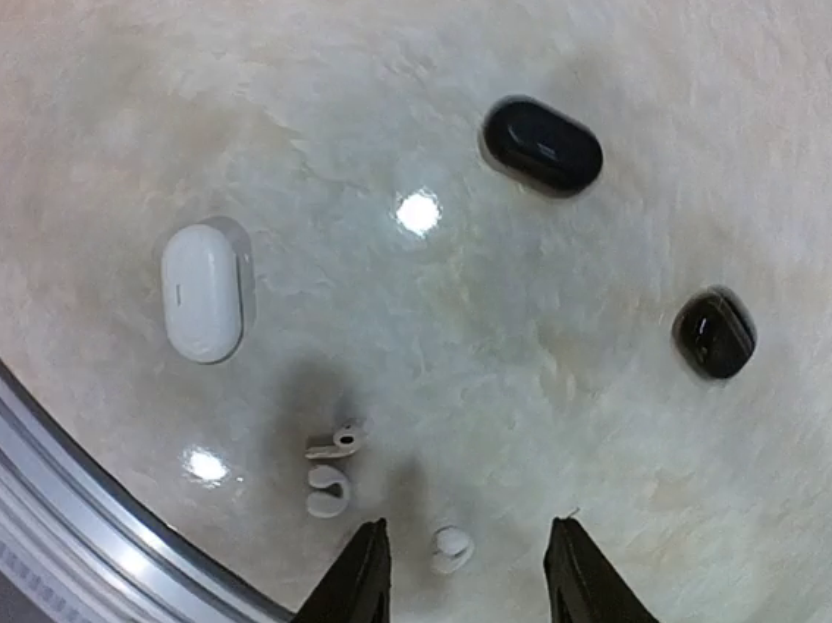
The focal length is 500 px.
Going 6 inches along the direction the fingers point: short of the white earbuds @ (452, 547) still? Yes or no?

no

